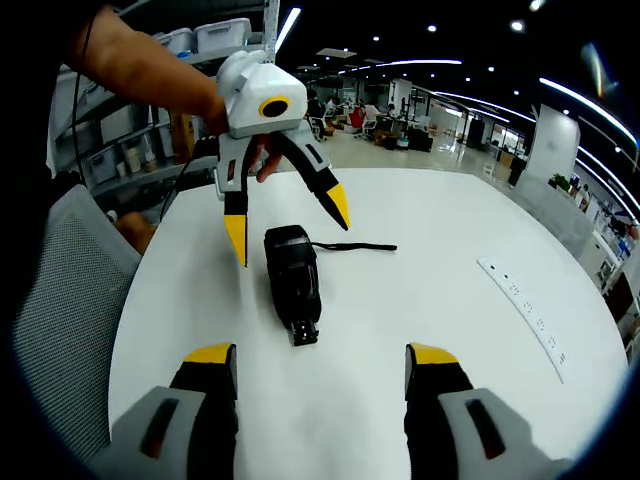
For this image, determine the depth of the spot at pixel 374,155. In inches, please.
It's roughly 137.7 inches from the lens.
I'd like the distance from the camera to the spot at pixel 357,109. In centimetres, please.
That's 421.8 centimetres.
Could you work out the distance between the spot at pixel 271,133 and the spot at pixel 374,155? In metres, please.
About 3.765 metres.
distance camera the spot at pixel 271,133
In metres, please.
The depth is 0.203 metres.
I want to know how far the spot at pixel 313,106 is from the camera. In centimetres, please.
About 382.0 centimetres.
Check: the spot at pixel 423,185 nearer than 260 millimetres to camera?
No
